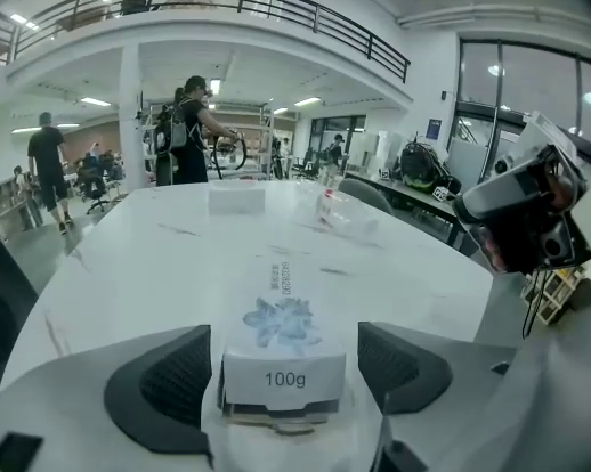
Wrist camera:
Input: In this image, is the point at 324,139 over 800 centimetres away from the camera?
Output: No.
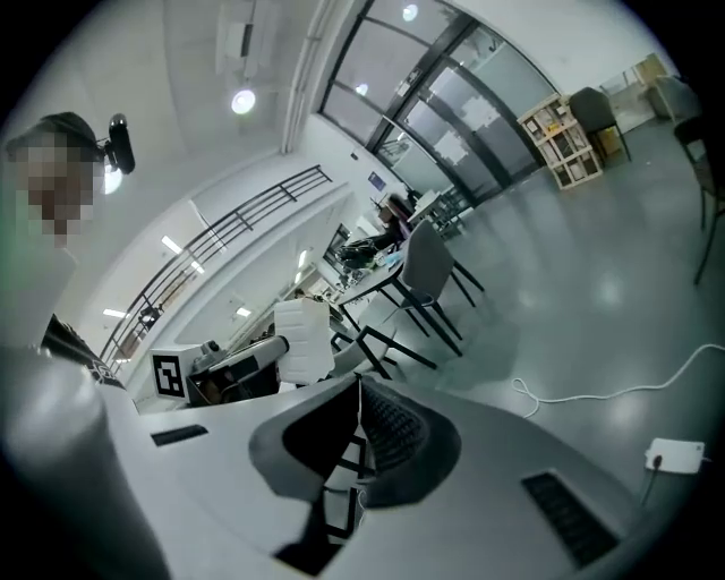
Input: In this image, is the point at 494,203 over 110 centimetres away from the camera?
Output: Yes.
